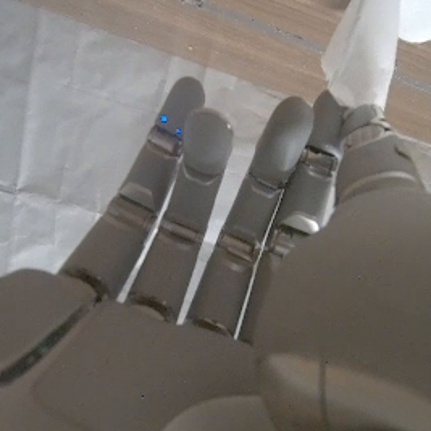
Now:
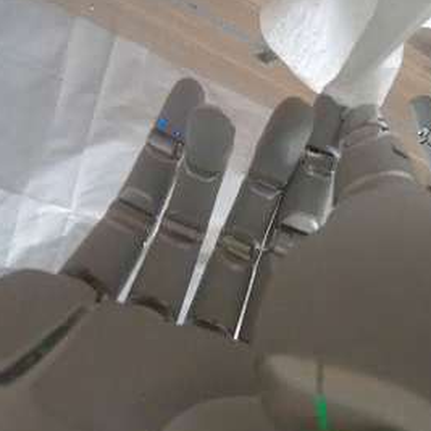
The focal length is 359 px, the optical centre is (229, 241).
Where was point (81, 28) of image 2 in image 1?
[176, 66]
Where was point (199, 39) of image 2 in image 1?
[294, 64]
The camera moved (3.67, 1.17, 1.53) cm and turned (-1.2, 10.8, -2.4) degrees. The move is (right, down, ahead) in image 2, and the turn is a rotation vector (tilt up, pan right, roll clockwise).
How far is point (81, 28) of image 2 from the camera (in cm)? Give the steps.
In image 1: (176, 66)
Lens distortion: small, but non-square pixels can throw off triangulation
Estimated depth ≈ 50.5 cm
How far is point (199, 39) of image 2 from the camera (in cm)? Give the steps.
In image 1: (294, 64)
Lens distortion: small, but non-square pixels can throw off triangulation
Estimated depth ≈ 38.0 cm
